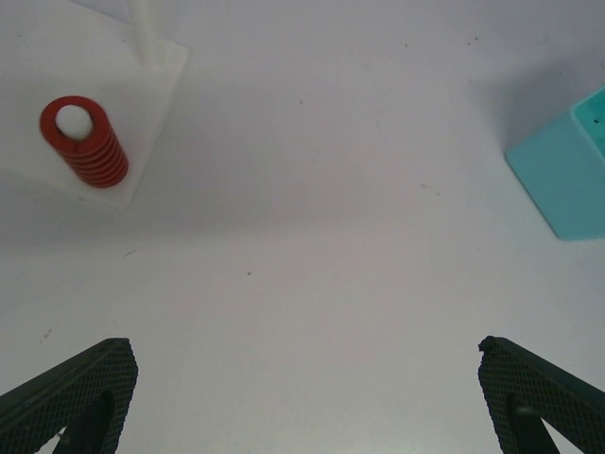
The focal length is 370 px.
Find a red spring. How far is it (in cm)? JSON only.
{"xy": [97, 160], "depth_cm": 18.8}
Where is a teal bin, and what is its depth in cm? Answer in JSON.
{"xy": [558, 165], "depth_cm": 26.9}
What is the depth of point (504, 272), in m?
0.295
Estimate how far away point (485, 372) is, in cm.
9.2
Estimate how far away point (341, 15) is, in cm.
30.9
